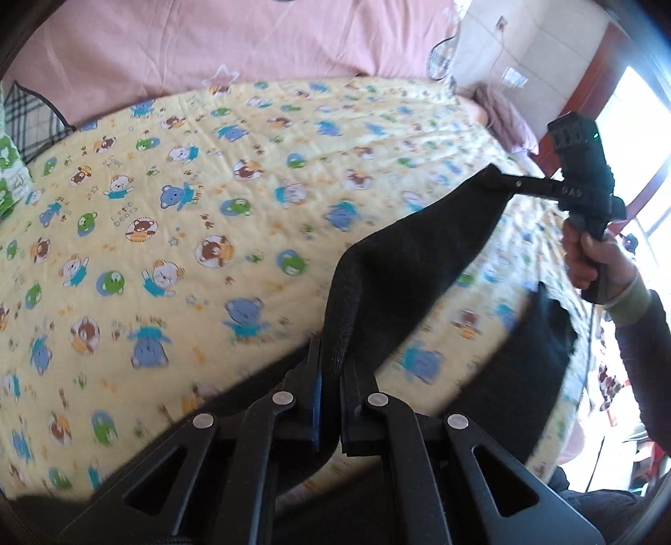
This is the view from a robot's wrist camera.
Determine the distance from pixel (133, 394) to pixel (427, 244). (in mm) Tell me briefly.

The segment joining pixel (133, 394) and pixel (427, 244) has a length of 239 millimetres.

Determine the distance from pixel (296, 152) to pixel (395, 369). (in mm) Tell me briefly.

The segment joining pixel (296, 152) and pixel (395, 369) has a length of 241 millimetres.

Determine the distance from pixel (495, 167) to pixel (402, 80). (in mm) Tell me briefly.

The segment joining pixel (495, 167) and pixel (402, 80) has a length of 421 millimetres.

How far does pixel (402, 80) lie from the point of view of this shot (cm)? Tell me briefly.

The distance from the camera to pixel (402, 80) is 44.4 centimetres.

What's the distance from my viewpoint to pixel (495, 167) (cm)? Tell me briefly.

From the lens, pixel (495, 167) is about 20.5 centimetres away.

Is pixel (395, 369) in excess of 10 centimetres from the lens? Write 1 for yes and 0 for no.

1

